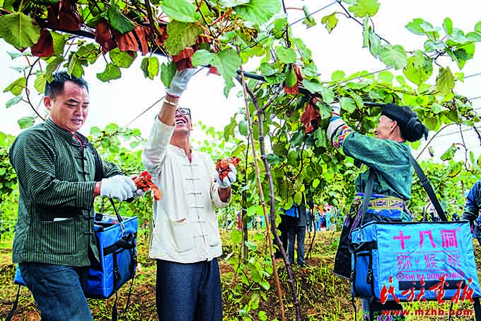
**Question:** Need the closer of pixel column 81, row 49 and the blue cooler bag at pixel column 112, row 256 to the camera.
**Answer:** Pixel column 81, row 49.

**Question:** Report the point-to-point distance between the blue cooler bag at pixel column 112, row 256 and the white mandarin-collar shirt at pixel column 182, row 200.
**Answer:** 39 centimetres.

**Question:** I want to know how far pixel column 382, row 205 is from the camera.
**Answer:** 290 centimetres.

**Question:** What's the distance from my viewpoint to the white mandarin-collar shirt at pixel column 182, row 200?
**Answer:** 275 centimetres.

